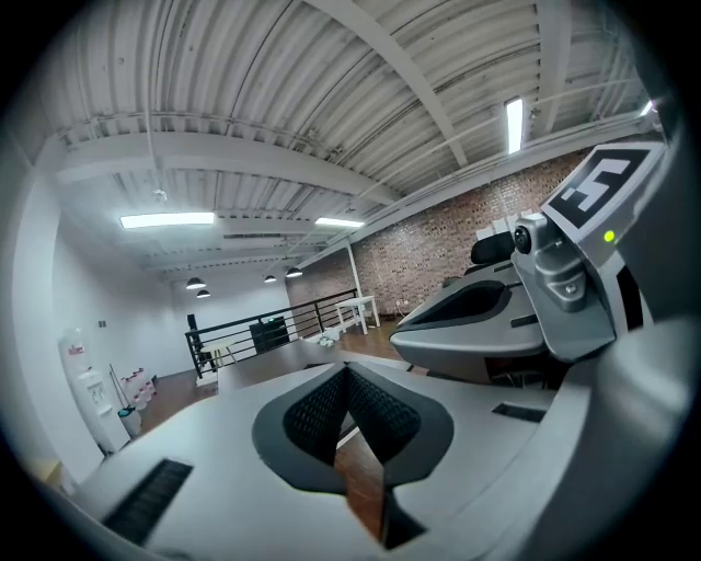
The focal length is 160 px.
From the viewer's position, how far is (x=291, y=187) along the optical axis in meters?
2.65

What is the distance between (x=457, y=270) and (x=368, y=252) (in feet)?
8.00

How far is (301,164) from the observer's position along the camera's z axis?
1.89 m

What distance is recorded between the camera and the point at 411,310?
402.2cm

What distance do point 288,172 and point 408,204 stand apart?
2938 millimetres

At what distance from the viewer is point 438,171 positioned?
2.96m

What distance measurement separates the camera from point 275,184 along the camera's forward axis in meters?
2.42

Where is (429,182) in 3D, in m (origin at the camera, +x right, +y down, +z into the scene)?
(2.010, -2.211, 3.412)

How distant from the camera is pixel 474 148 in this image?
215.3cm

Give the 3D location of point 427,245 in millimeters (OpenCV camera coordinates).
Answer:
(1886, -661, 3556)

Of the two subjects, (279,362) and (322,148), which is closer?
(279,362)

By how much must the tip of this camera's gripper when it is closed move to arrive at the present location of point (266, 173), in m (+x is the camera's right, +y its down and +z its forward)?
(-0.956, -1.264, 1.579)

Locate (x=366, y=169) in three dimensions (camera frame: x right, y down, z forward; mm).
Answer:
(363, -1877, 2642)

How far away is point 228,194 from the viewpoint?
7.282 feet

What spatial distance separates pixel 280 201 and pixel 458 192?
11.884ft

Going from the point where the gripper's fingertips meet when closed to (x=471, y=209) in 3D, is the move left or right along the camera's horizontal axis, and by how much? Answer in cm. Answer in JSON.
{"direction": "right", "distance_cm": 254.2}

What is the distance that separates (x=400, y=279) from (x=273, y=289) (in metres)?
5.20

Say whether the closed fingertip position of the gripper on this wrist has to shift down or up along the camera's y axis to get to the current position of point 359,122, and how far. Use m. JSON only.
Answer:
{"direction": "up", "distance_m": 1.930}

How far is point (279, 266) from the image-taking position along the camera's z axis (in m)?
6.86

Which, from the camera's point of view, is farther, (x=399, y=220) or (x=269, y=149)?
(x=399, y=220)

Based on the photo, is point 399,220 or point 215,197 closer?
point 215,197

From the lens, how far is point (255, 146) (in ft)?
4.83

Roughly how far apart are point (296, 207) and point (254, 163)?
6.345 ft

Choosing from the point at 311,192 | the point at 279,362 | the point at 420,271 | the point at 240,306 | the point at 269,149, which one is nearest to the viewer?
the point at 279,362

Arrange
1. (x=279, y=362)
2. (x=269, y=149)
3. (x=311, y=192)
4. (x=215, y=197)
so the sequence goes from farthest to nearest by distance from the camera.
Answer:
(x=311, y=192) > (x=215, y=197) > (x=269, y=149) > (x=279, y=362)

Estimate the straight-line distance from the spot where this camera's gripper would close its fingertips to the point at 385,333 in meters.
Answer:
3.57

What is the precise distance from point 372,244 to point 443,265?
2.01 m
